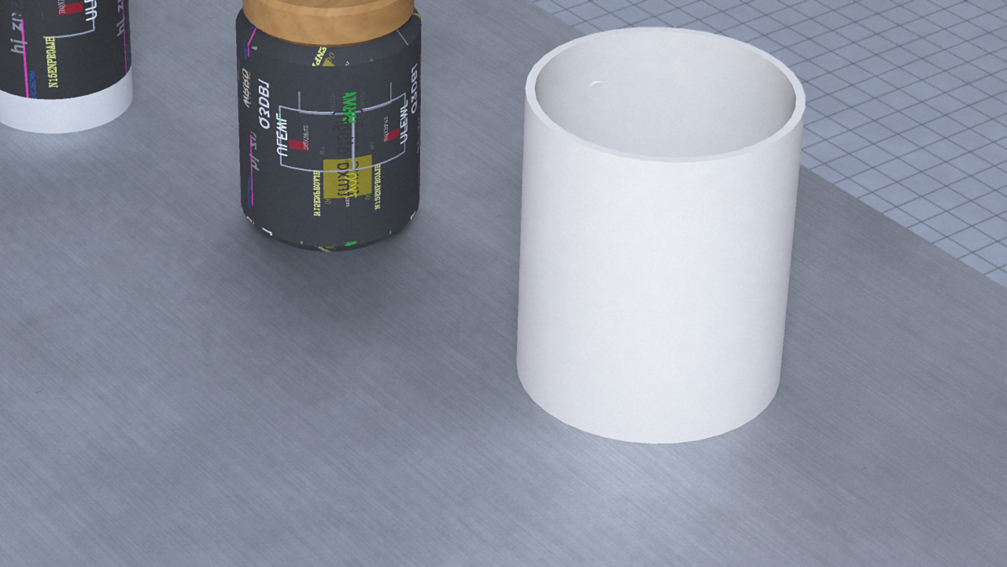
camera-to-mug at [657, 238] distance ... 893 millimetres.
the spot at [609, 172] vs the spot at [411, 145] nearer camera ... The spot at [609, 172].
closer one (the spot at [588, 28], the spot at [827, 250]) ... The spot at [827, 250].
